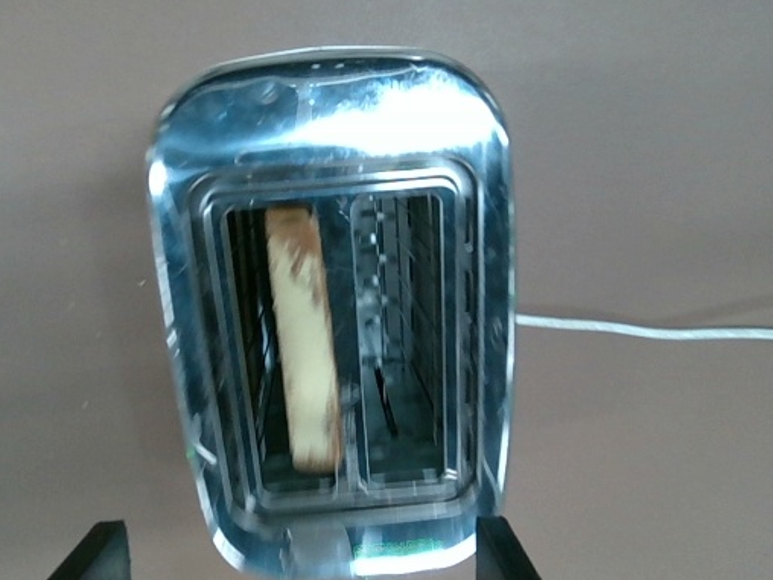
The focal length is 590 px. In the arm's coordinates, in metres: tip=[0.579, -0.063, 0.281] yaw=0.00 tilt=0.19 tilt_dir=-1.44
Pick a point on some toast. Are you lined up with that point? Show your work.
Toast: at (303, 343)
Spot straight below the gripper: (308, 380)
Error right in the picture ≈ -0.002 m
Error up in the picture ≈ 0.018 m
Picture right, in the arm's axes = (cos(yaw), sin(yaw)) = (cos(0.00), sin(0.00)) = (1.000, 0.000)
Picture up, in the arm's axes = (-sin(yaw), cos(yaw)) = (0.000, 1.000)
Move = error right * picture right + error up * picture up = -0.002 * (1.000, 0.000) + 0.018 * (0.000, 1.000) = (-0.002, 0.018) m
Goal = tip + move = (0.579, -0.063) + (-0.002, 0.018) = (0.577, -0.045) m
Distance to move = sqrt((-0.002)^2 + 0.018^2) = 0.018 m
Lined up (within 0.02 m)? 0.018 < 0.02, so yes
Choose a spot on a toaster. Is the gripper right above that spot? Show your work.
Toaster: at (321, 116)
Spot straight below the gripper: (308, 380)
Error right in the picture ≈ 0.008 m
Error up in the picture ≈ 0.112 m
Picture right, in the arm's axes = (cos(yaw), sin(yaw)) = (cos(0.00), sin(0.00)) = (1.000, 0.000)
Picture up, in the arm's axes = (-sin(yaw), cos(yaw)) = (0.000, 1.000)
Move = error right * picture right + error up * picture up = 0.008 * (1.000, 0.000) + 0.112 * (0.000, 1.000) = (0.008, 0.112) m
Goal = tip + move = (0.579, -0.063) + (0.008, 0.112) = (0.587, 0.049) m
Distance to move = sqrt(0.008^2 + 0.112^2) = 0.112 m
Lined up (within 0.02 m)? 0.112 >= 0.02, so no
